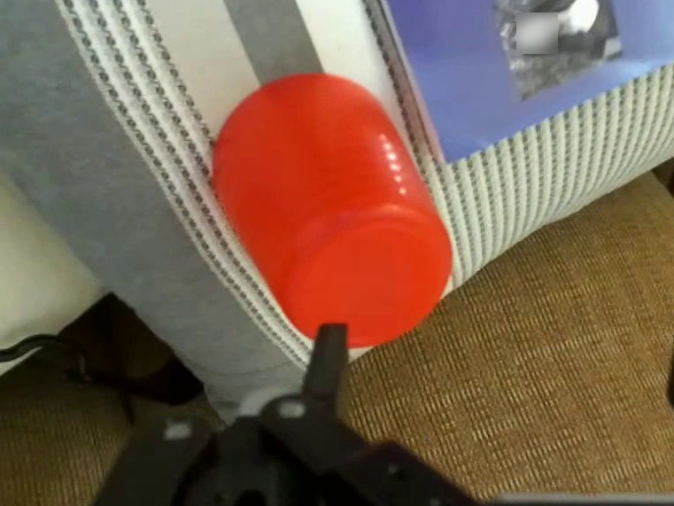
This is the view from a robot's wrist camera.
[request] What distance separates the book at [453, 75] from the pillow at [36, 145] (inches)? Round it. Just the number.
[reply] 6
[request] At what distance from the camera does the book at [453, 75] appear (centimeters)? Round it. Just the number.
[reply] 25
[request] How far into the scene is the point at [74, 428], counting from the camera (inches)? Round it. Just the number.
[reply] 17
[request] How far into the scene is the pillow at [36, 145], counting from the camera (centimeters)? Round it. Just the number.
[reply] 23
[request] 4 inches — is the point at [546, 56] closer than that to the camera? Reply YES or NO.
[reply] NO
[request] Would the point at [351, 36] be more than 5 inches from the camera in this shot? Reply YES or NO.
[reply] YES
